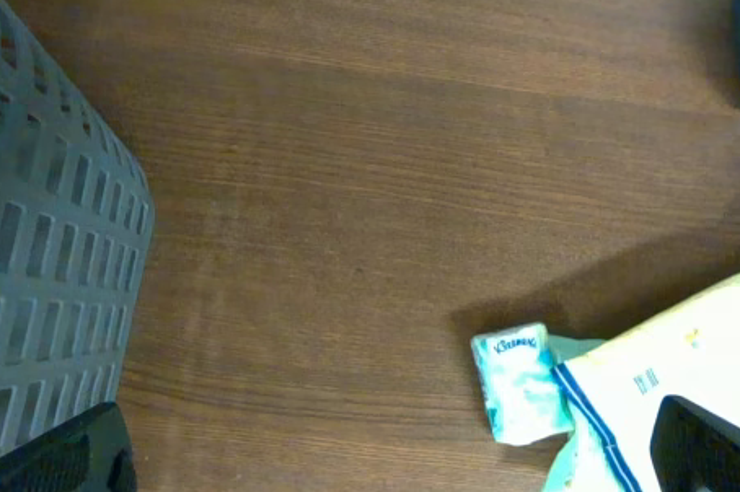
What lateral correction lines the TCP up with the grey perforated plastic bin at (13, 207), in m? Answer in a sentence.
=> The arm's lateral step to align the jaws with the grey perforated plastic bin at (13, 207) is 0.150 m to the left.
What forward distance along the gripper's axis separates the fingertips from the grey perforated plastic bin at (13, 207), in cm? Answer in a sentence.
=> The approach-axis offset between the TCP and the grey perforated plastic bin at (13, 207) is 12.1 cm.
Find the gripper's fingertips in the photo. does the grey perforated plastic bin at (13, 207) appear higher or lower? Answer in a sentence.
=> The grey perforated plastic bin at (13, 207) is higher in the photo.
